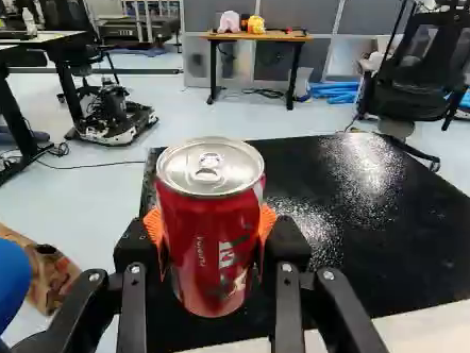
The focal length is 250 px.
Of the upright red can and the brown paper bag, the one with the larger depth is the brown paper bag.
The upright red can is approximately five centimetres in width.
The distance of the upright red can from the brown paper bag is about one hundred centimetres.
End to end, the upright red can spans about eleven centimetres.
